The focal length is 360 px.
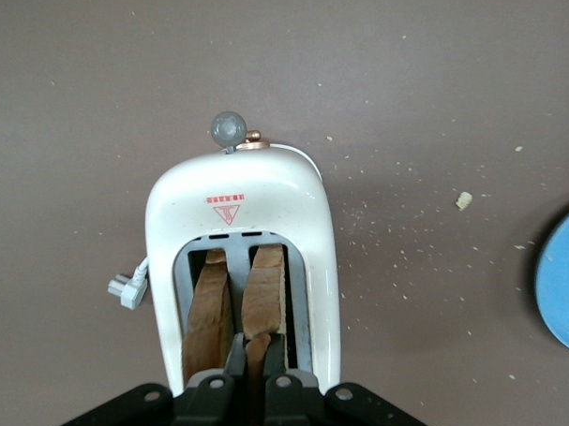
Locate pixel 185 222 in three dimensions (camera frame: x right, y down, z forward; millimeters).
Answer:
(-64, 6, 233)

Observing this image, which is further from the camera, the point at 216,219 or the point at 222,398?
the point at 216,219

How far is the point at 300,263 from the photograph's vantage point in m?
0.240

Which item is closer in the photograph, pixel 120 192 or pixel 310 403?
pixel 310 403

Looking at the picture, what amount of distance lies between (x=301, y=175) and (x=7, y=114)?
0.347 metres

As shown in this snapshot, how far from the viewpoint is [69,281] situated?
16.36 inches

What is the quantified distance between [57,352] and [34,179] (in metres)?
0.211

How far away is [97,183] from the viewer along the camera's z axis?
1.288 feet

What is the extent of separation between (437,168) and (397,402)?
0.283 metres

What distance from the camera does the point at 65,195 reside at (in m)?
0.396

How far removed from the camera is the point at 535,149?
0.375m

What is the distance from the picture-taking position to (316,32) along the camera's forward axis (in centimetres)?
35.9

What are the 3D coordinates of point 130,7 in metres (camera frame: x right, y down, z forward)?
(-0.152, -0.204, 0.358)

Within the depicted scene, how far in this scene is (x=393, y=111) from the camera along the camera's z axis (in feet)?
1.220

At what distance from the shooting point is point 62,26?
1.191 feet

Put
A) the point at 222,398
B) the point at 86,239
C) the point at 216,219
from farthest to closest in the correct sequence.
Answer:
the point at 86,239, the point at 216,219, the point at 222,398

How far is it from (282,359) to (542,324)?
40.9 centimetres

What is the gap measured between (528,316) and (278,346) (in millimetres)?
390

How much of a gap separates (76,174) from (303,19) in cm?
28.8

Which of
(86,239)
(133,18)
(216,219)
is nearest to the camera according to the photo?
(216,219)

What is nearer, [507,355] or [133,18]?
[133,18]

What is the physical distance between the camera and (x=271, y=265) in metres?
0.207

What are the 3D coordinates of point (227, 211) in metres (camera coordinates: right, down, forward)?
(-0.036, -0.001, 0.232)
